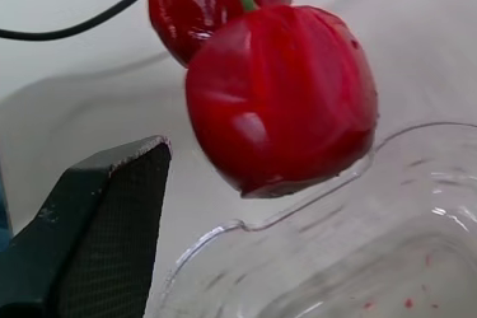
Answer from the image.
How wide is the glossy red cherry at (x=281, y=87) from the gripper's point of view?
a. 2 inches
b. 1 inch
b
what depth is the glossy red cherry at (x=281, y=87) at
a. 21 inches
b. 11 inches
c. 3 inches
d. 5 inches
c
